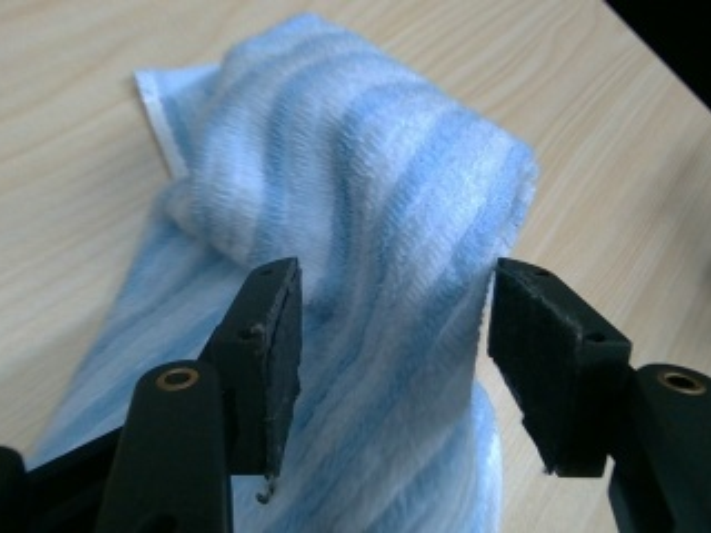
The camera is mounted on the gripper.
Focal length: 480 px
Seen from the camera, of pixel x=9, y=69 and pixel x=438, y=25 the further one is pixel x=438, y=25.
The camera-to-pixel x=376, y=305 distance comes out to 10 centimeters.
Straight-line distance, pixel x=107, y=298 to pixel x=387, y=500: 11 centimeters.
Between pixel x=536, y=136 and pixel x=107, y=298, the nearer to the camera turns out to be pixel x=107, y=298.
